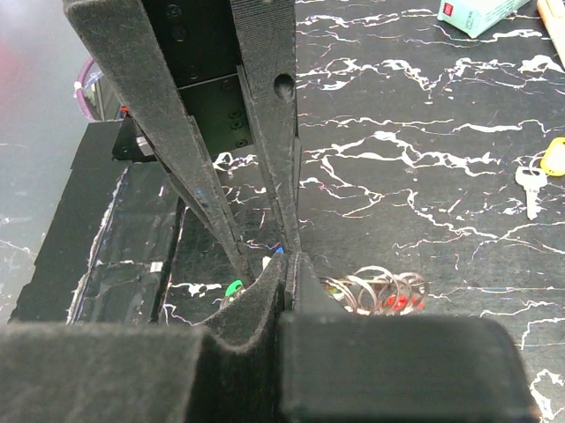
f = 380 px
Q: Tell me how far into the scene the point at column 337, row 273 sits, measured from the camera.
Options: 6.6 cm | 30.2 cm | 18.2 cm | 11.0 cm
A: 30.2 cm
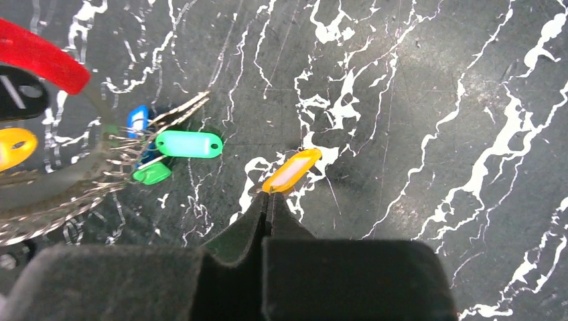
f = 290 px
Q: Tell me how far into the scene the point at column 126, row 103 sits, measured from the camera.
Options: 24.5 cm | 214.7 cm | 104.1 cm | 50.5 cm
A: 24.5 cm
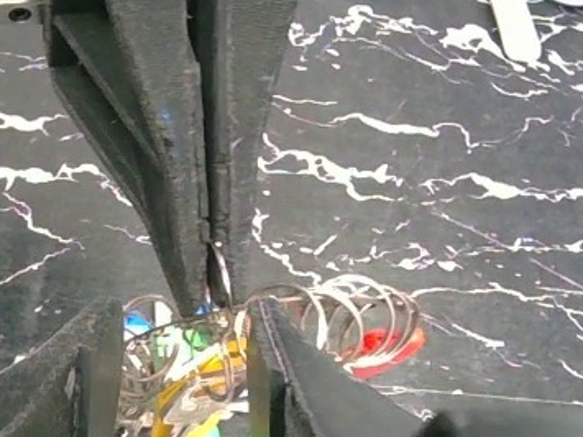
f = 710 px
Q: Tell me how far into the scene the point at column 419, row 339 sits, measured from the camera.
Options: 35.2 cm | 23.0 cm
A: 35.2 cm
